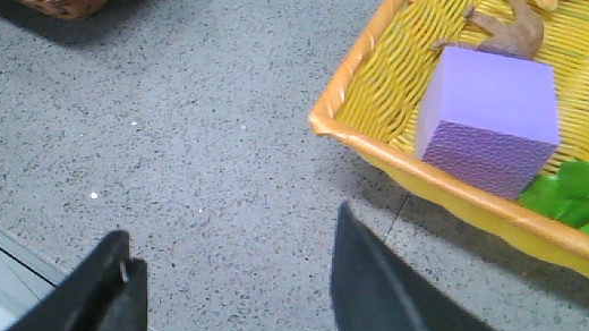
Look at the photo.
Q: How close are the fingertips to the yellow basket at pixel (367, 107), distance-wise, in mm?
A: 244 mm.
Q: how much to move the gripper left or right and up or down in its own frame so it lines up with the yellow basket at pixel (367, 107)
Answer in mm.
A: Right by 83 mm; down by 45 mm.
